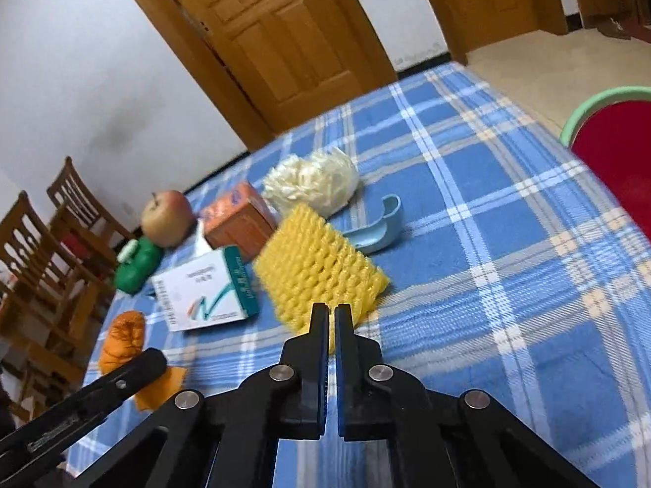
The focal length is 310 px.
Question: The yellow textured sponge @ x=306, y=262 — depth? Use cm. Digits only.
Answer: 16.7

